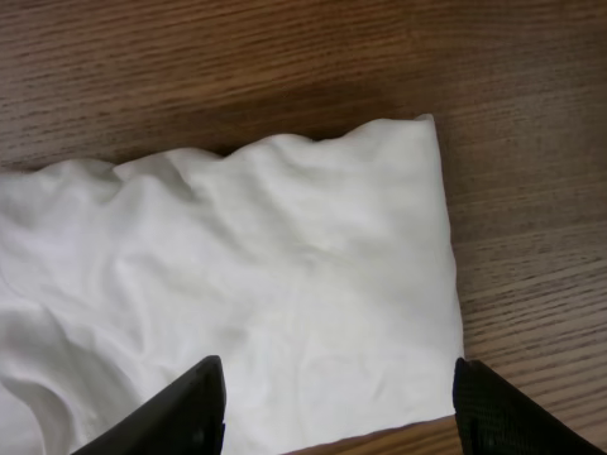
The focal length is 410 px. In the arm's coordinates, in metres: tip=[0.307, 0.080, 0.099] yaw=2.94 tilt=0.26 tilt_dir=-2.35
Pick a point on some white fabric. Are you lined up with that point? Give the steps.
White fabric: pixel (261, 257)
Where the gripper would land: (318, 259)
Offset right in the picture ≈ -0.027 m
Offset up in the picture ≈ 0.001 m
Picture right, in the arm's axes = (cos(yaw), sin(yaw)) = (cos(2.94), sin(2.94)) = (-0.980, 0.200)
Picture up, in the arm's axes = (-sin(yaw), cos(yaw)) = (-0.200, -0.980)
Move = offset right × picture right + offset up × picture up = -0.027 × (-0.980, 0.200) + 0.001 × (-0.200, -0.980) = (0.026, -0.006) m
Target = tip + move = (0.307, 0.080) + (0.026, -0.006) = (0.333, 0.074) m
Distance to move = √(0.026² + (-0.006)²) = 0.027 m
Lined up (within 0.02 m)? 0.027 ≥ 0.02, so no
